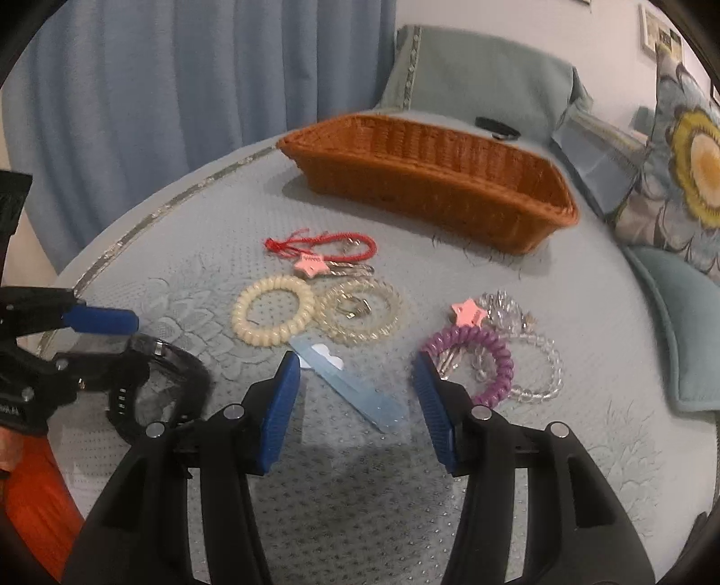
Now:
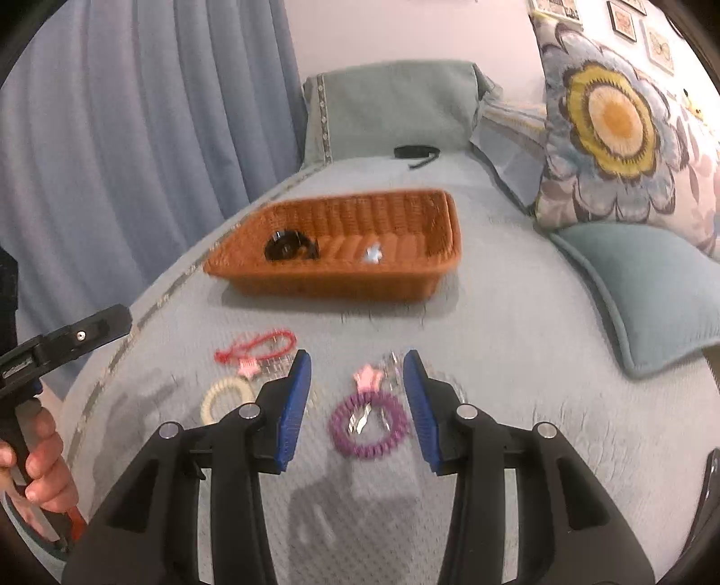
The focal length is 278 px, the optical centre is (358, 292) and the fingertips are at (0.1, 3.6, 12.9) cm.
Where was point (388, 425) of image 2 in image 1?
[487, 375]
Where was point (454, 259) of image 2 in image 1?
[575, 219]
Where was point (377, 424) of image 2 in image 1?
[469, 372]
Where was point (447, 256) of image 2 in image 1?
[570, 212]
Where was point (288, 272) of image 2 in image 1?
[392, 165]
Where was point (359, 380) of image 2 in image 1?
[459, 312]
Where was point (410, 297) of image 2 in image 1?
[511, 243]
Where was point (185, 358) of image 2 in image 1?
[223, 241]
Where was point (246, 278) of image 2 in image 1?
[328, 166]
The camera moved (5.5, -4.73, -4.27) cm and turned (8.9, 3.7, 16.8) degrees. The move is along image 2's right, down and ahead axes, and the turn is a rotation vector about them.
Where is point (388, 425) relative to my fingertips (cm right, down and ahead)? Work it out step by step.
Match in image 1: (487, 375)
Lens distortion: too large to triangulate
Estimated depth: about 18.2 cm
Right of the camera: about 2.1 cm
Down from the camera: about 9.5 cm
Offset = (right, down, depth) - fingertips = (2.1, 9.5, 18.2) - (0.1, 3.6, 12.9) = (2.0, 5.9, 5.3) cm
Between the fingers? no
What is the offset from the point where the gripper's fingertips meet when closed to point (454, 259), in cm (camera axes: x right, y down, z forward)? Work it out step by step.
Match in image 1: (575, 219)
Lens distortion: too large to triangulate
Estimated depth: about 22.0 cm
Right of the camera: about 7.9 cm
Down from the camera: about -2.8 cm
Offset = (right, down, depth) - fingertips = (7.9, -2.8, 22.0) - (0.1, 3.6, 12.9) = (7.8, -6.4, 9.1) cm
Between the fingers? no
